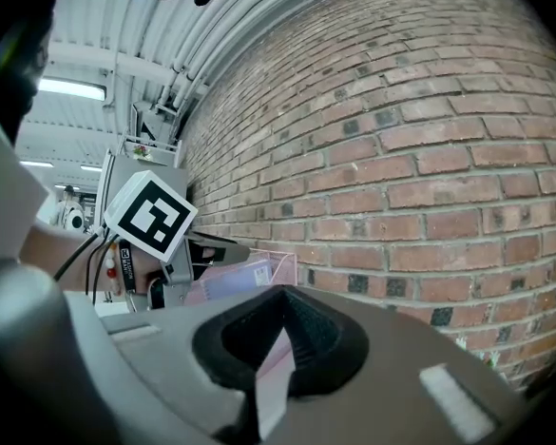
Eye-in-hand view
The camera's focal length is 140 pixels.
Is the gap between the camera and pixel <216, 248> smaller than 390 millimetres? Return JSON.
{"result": true}

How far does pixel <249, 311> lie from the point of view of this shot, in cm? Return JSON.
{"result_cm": 7.2}

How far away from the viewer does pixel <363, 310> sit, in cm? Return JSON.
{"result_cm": 6.9}

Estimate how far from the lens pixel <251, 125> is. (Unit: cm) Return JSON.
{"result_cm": 52.5}

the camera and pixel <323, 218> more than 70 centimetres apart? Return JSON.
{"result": false}

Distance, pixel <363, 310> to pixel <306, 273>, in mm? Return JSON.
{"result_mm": 292}

